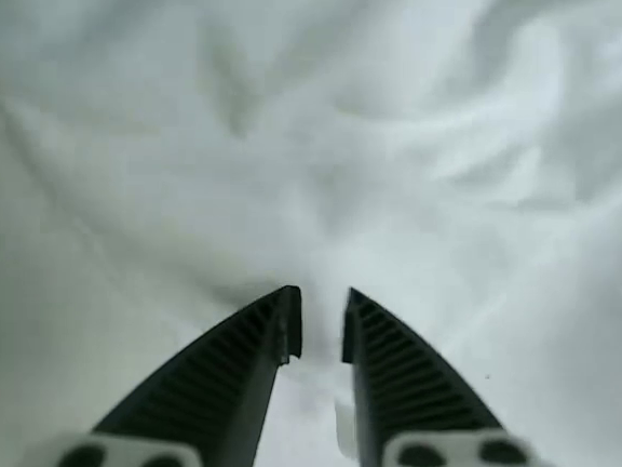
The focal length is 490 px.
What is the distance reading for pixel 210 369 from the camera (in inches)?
3.92

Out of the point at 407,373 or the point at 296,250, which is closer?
the point at 407,373

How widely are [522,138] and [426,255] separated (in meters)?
0.04

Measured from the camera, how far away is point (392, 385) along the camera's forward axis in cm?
9.4

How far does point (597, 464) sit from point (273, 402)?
118mm

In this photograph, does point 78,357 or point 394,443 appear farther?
point 78,357

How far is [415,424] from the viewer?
8.4cm

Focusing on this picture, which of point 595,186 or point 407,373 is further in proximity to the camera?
point 595,186

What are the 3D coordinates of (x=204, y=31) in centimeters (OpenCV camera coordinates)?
(-2.9, -5.5, 13.4)

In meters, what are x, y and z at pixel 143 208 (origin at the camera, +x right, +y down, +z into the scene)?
(-0.050, -0.008, 0.147)

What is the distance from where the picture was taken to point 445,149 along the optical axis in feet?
0.46

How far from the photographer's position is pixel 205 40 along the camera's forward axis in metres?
0.13

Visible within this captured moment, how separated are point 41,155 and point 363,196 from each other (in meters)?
0.09

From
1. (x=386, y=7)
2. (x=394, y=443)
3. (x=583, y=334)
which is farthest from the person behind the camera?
(x=583, y=334)

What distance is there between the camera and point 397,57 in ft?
0.44

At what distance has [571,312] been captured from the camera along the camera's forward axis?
0.15m

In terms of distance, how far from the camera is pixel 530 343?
0.516 feet

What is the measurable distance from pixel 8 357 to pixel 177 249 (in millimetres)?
69

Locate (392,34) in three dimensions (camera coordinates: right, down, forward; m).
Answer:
(0.022, -0.054, 0.133)

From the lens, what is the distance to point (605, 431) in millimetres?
167

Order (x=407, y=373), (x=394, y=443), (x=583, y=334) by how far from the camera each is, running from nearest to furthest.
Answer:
(x=394, y=443) → (x=407, y=373) → (x=583, y=334)

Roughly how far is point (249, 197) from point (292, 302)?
3.6cm
